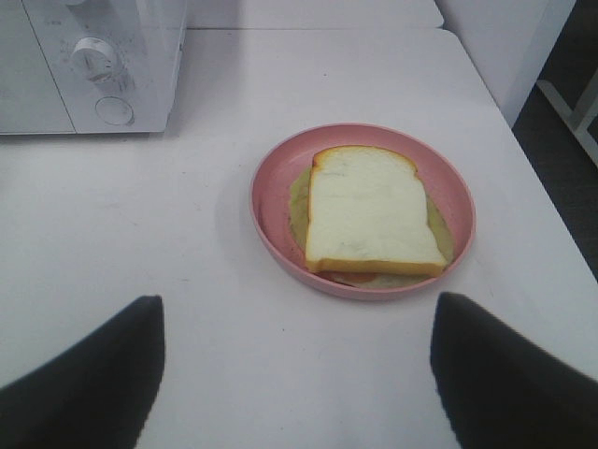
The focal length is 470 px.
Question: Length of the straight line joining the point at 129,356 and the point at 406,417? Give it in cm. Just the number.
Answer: 29.5

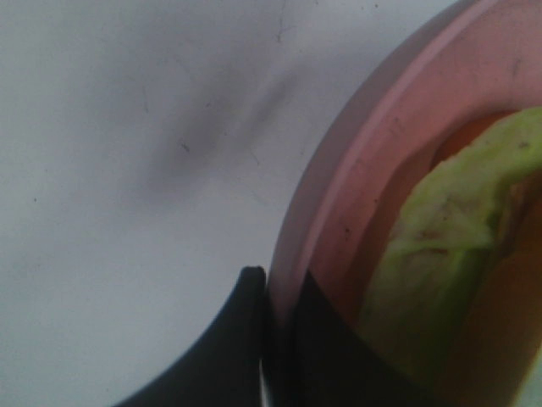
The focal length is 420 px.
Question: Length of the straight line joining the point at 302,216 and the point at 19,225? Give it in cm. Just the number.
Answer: 16.6

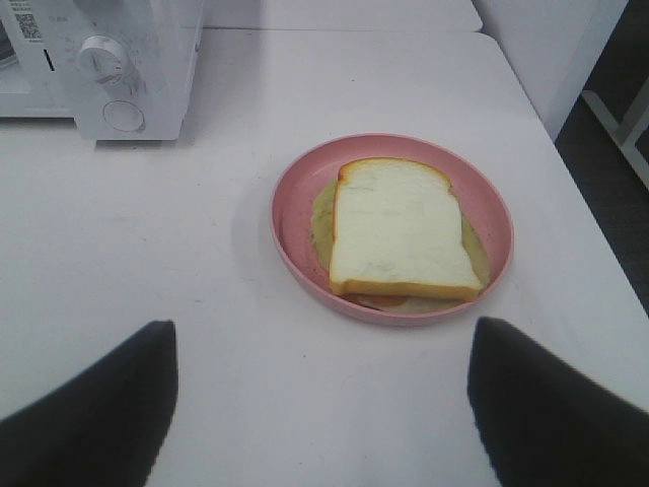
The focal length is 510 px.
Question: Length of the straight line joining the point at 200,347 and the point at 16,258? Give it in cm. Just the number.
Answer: 18.0

